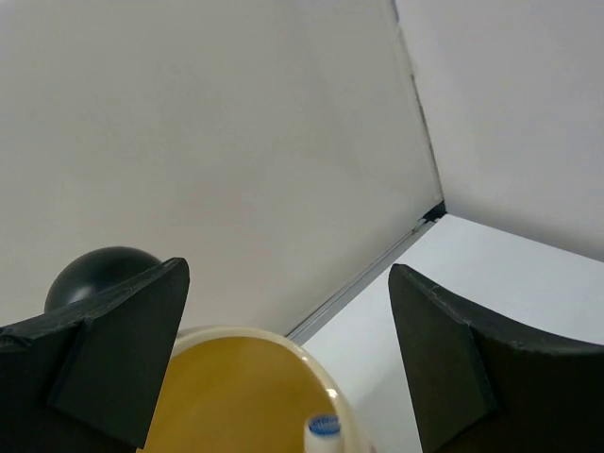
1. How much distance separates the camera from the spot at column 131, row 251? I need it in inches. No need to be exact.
Approximately 9 inches.
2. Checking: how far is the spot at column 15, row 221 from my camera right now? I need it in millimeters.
Estimated at 387 millimeters.
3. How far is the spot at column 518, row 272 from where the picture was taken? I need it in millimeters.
About 541 millimeters.
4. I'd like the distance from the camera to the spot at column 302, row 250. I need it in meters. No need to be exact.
About 0.59 meters from the camera.
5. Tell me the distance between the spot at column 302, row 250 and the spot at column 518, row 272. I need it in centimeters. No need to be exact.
Approximately 32 centimeters.
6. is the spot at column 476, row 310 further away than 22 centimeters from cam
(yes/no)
No
